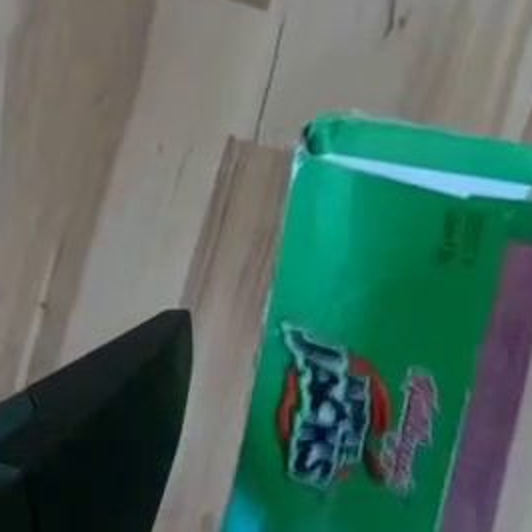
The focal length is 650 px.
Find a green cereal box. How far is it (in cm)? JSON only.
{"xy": [397, 387], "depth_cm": 8.3}
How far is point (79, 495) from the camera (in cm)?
6.8
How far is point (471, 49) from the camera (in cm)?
20.3
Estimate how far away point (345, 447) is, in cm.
8.4
